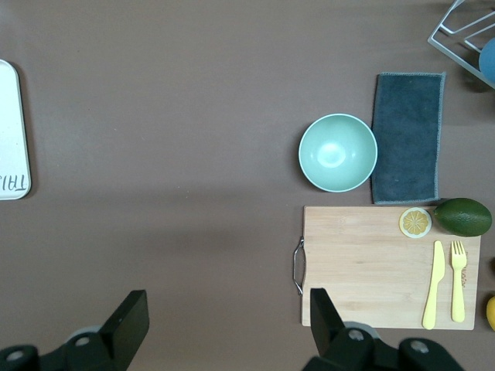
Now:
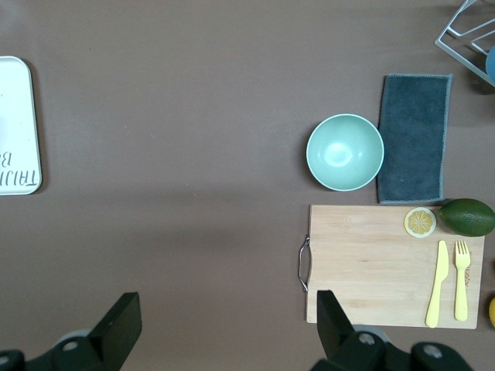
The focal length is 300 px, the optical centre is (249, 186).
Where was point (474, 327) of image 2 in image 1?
[471, 328]
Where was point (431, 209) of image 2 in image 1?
[426, 209]
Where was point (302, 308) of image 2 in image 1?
[298, 311]
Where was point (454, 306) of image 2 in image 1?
[451, 307]
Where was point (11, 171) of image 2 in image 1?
[1, 176]
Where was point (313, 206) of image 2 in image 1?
[307, 208]
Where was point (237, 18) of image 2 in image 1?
[227, 18]
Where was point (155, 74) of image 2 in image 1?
[145, 76]
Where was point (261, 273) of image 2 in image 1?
[255, 277]
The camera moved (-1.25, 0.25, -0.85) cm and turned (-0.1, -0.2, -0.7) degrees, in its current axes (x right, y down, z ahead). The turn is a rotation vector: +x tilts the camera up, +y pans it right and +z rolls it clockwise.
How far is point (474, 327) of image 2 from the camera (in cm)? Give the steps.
Same point in image 1: (471, 328)
Lens distortion: small
Corrected for the turn = (471, 328) rotated by (0.1, 0.2, 0.7) degrees = (471, 330)
Disparity in x = 471 - 474 = -3 px, too small to triangulate
Depth by eye ≈ 58.0 cm
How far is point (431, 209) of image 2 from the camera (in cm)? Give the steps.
Same point in image 1: (426, 209)
Lens distortion: small
Corrected for the turn = (426, 209) rotated by (0.1, 0.2, 0.7) degrees = (427, 211)
Disparity in x = 427 - 431 = -4 px, too small to triangulate
Depth by eye ≈ 56.0 cm
